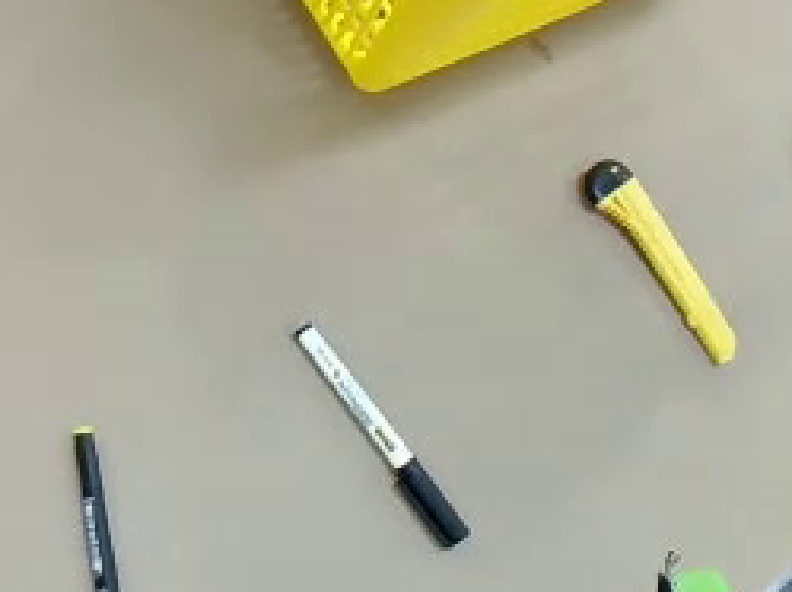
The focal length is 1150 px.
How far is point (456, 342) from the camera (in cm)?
61.9
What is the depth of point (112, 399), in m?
0.56
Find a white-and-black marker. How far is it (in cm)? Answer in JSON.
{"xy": [411, 475], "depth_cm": 57.6}
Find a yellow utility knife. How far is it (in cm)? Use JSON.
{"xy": [615, 192], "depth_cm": 66.9}
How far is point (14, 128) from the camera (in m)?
0.59
